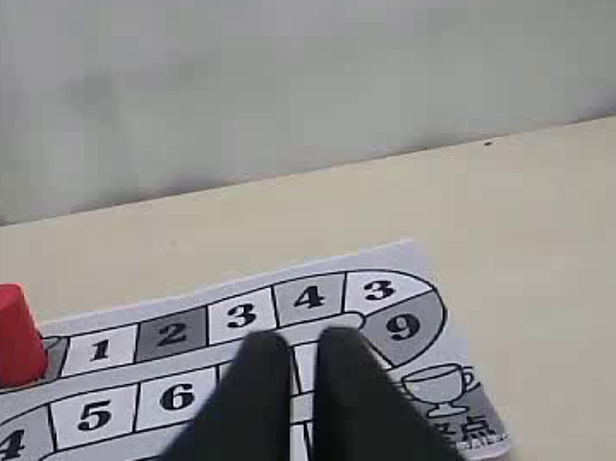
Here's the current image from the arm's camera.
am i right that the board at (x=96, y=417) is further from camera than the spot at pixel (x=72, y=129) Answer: no
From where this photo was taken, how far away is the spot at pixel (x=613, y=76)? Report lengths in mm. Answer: Maybe 705 mm.
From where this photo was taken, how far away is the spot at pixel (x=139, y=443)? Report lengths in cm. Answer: That's 45.4 cm.
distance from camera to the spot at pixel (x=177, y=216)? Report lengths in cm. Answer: Its depth is about 69.5 cm.
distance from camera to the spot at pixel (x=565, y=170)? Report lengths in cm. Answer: 64.9 cm from the camera.
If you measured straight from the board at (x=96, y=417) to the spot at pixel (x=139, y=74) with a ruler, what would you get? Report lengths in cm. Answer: Roughly 30.9 cm.
